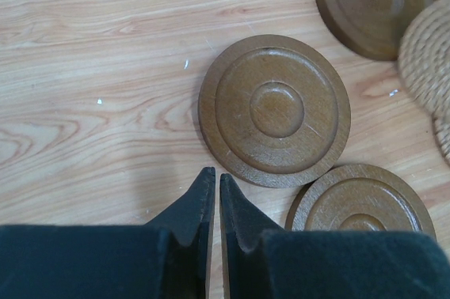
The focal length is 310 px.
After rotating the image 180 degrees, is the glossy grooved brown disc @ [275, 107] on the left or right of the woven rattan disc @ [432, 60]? right
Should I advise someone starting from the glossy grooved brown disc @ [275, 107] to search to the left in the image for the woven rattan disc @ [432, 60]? no
